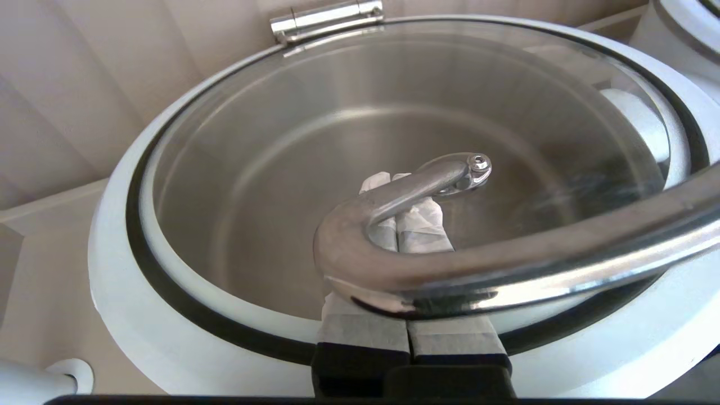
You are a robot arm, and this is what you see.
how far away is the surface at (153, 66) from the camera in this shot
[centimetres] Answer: It's roughly 36.9 cm from the lens.
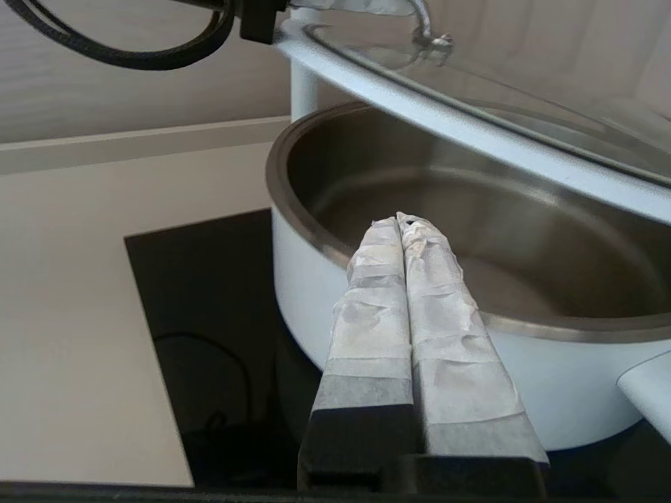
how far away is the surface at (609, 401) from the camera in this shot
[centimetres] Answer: It's roughly 22.6 cm from the lens.
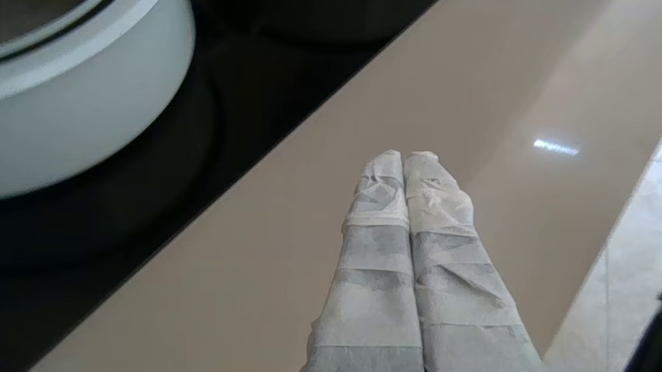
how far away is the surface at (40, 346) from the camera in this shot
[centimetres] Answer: It's roughly 34.8 cm from the lens.
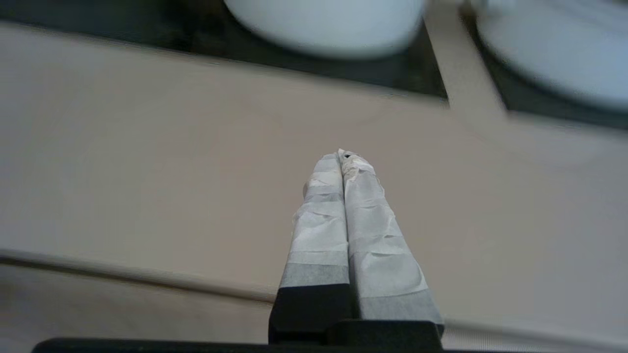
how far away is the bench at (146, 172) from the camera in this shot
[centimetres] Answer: It's roughly 24.3 cm from the lens.
